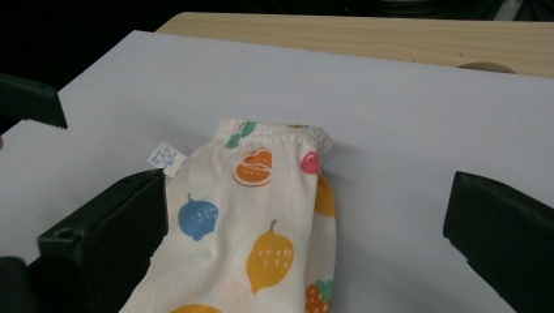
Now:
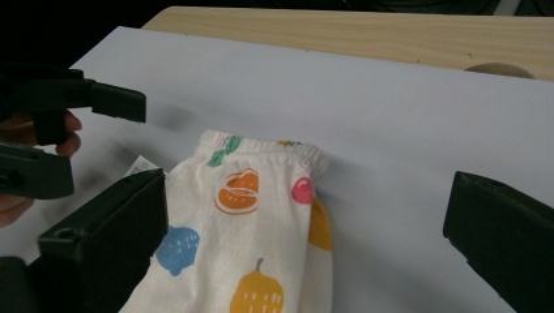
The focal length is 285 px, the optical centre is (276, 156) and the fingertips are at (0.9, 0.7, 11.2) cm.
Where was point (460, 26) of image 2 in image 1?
[453, 30]
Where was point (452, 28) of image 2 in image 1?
[446, 31]
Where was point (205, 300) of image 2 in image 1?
[224, 261]
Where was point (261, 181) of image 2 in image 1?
[274, 157]
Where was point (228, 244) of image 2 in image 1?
[244, 212]
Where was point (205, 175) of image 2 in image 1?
[223, 156]
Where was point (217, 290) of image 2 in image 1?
[234, 252]
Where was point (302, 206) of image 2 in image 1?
[310, 176]
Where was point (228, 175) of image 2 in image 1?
[244, 153]
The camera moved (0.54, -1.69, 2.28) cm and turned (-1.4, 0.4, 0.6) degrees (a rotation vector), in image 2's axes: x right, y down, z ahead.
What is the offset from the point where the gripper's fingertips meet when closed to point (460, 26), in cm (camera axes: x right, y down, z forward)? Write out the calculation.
Same point in image 1: (453, 30)
Lens distortion: small
Without the rotation = (453, 30) rotated by (1.4, -0.4, -0.6) degrees = (451, 20)
Disparity in x = 451 - 460 = -9 px, too small to triangulate
Depth ≈ 25.4 cm
Right of the camera ≈ 16.6 cm
Down from the camera ≈ -11.7 cm
Offset = (right, down, depth) - fingertips = (16.6, -11.7, 25.4) - (0.9, 0.7, 11.2) = (15.7, -12.4, 14.2) cm
Between the fingers? no
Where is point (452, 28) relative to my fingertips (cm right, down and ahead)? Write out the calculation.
Same point in image 1: (446, 31)
Lens distortion: small
Without the rotation = (446, 31) rotated by (1.4, -0.4, -0.6) degrees = (444, 21)
Disparity in x = 444 - 452 = -8 px, too small to triangulate
Depth ≈ 25.6 cm
Right of the camera ≈ 16.0 cm
Down from the camera ≈ -11.7 cm
Offset = (right, down, depth) - fingertips = (16.0, -11.7, 25.6) - (0.9, 0.7, 11.2) = (15.1, -12.4, 14.4) cm
Between the fingers? no
